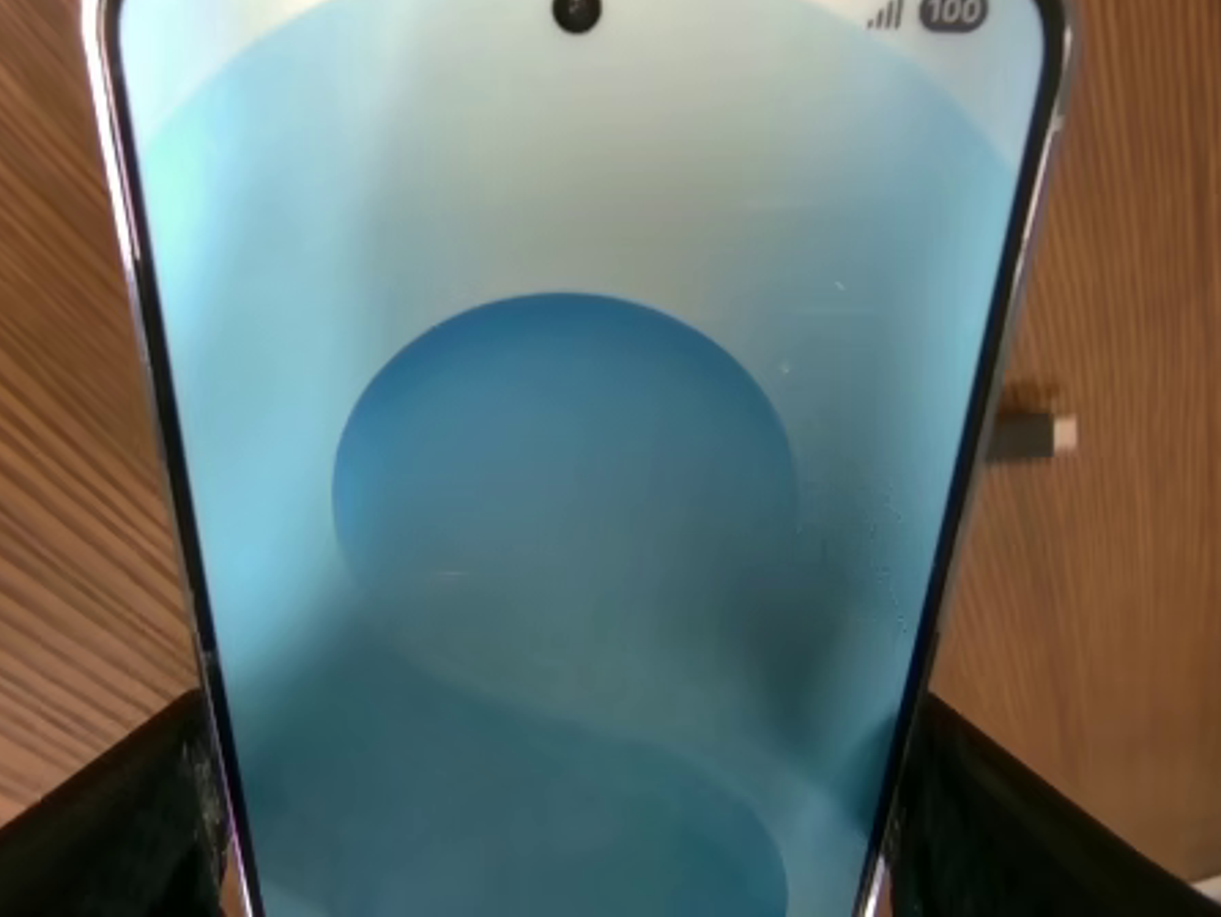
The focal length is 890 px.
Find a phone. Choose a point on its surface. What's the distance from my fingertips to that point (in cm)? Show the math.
Where the fingertips would meet: at (560, 740), depth ≈ 9.5 cm
Phone: at (576, 192), depth ≈ 6.8 cm
Ahead = object depth − fingertip depth = 6.8 − 9.5 = -2.7 cm
Right of the fingertips ≈ 0.1 cm
Down from the fingertips ≈ -5.1 cm
Straight-line distance = √(ahead² + right² + down²) = √((-2.7)² + 0.1² + (-5.1)²) = 5.8 cm
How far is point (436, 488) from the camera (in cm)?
7.8
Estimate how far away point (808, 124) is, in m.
0.066
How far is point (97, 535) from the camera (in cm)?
20.1
